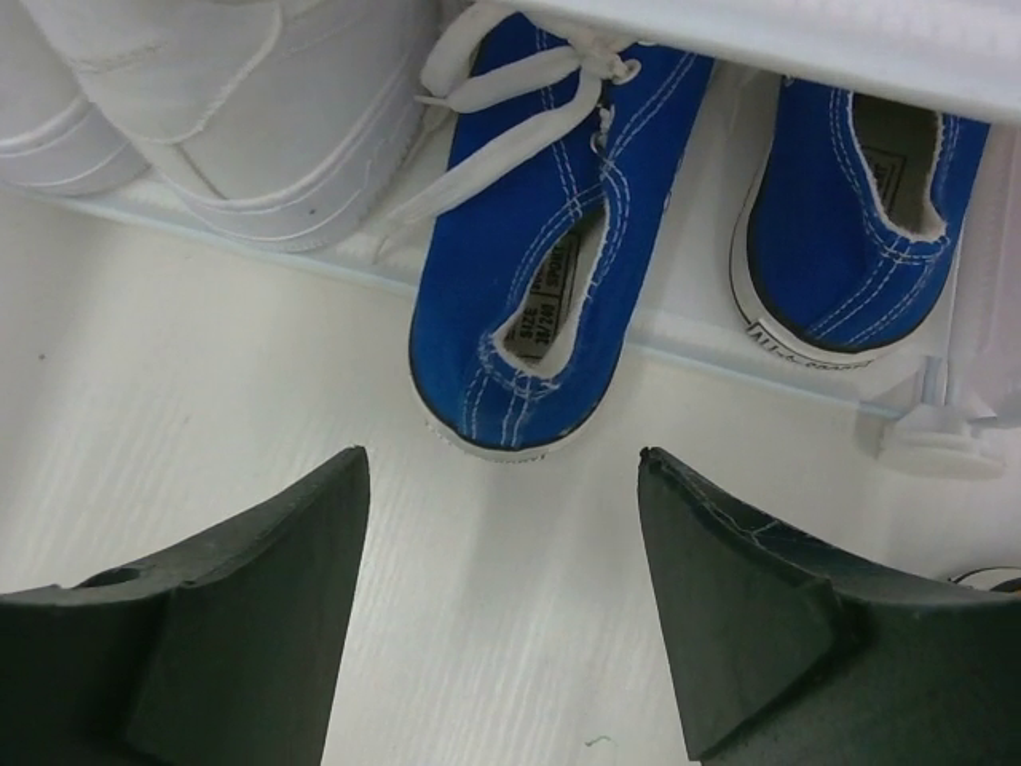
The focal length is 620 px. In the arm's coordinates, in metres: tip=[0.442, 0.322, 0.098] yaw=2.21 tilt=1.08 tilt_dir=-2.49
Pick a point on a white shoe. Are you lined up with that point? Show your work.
White shoe: pixel (58, 144)
Spot straight below the gripper: (508, 472)
Gap right in the picture ≈ -0.154 m
Gap up in the picture ≈ 0.108 m
Picture right, in the arm's axes = (cos(yaw), sin(yaw)) = (cos(2.21), sin(2.21)) = (-0.597, 0.803)
Picture up, in the arm's axes = (-sin(yaw), cos(yaw)) = (-0.803, -0.597)
Move = gap right * picture right + gap up * picture up = -0.154 * (-0.597, 0.803) + 0.108 * (-0.803, -0.597) = (0.005, -0.188) m
Target = tip + move = (0.442, 0.322) + (0.005, -0.188) = (0.447, 0.134) m
Distance to move = sqrt(0.005^2 + (-0.188)^2) = 0.188 m
Lined up (within 0.02 m)? 0.188 >= 0.02, so no
